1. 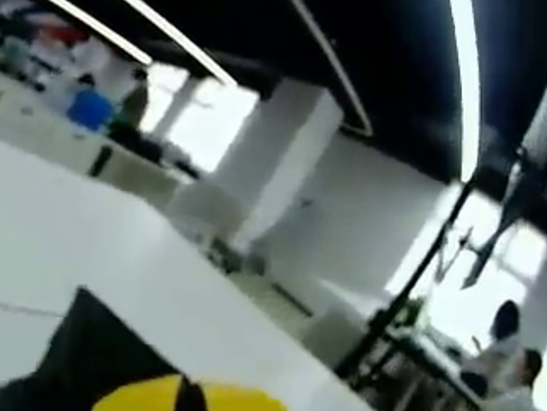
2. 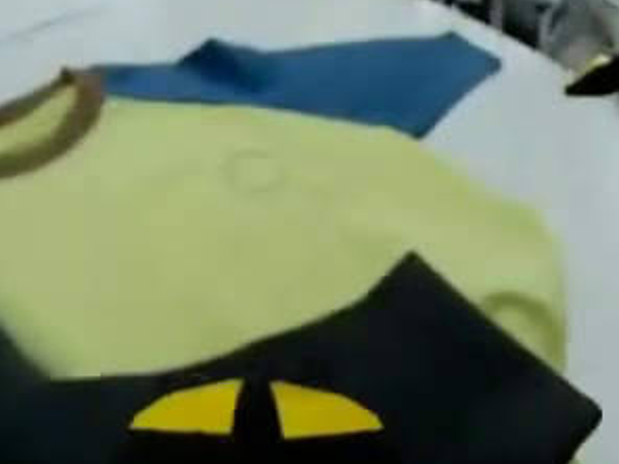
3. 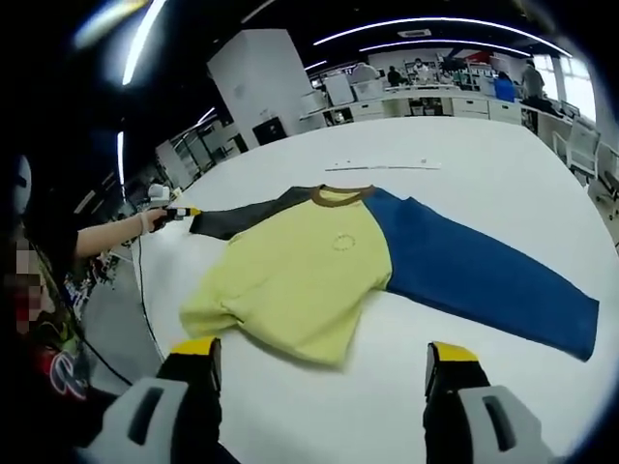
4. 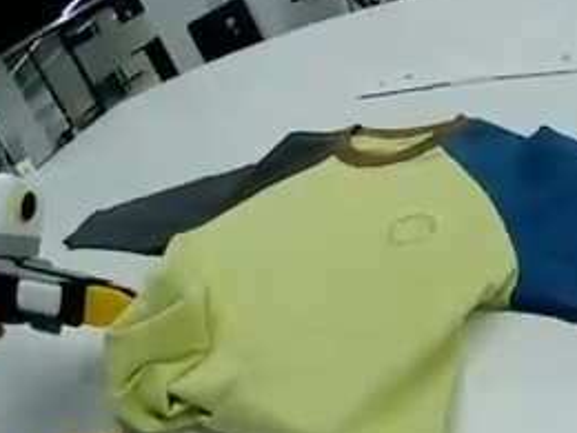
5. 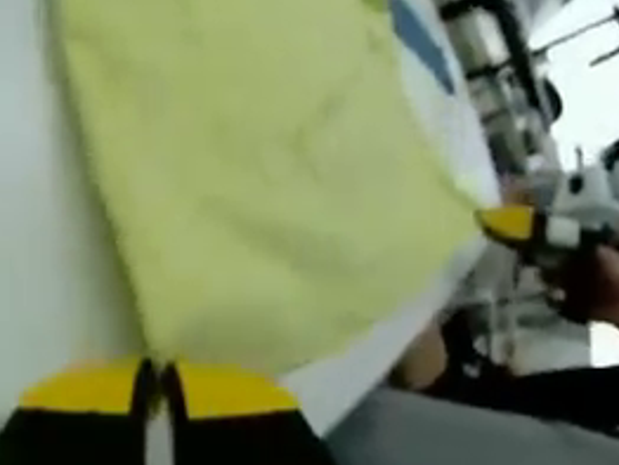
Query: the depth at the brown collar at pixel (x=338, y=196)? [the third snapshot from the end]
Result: I'd say 0.39 meters.
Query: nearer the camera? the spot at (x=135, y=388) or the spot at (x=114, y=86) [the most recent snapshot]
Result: The spot at (x=135, y=388).
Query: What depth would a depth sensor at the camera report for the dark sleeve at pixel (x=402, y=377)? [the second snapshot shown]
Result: Its depth is about 0.14 meters.
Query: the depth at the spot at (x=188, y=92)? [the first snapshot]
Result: 5.81 meters from the camera.
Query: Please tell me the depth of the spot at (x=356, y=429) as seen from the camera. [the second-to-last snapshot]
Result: I'd say 0.18 meters.
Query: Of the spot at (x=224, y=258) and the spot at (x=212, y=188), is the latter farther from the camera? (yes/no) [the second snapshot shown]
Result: Yes
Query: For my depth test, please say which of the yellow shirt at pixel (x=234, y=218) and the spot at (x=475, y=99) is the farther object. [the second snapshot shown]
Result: The spot at (x=475, y=99) is more distant.
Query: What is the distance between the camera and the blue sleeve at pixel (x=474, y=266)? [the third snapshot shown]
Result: The depth is 0.19 meters.
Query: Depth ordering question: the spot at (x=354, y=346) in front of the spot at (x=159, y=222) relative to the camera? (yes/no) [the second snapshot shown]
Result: Yes
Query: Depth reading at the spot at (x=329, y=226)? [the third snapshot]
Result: 0.33 meters from the camera.
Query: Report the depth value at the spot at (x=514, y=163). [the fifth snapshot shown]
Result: Roughly 2.26 meters.
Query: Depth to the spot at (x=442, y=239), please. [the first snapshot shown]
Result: Around 0.82 meters.
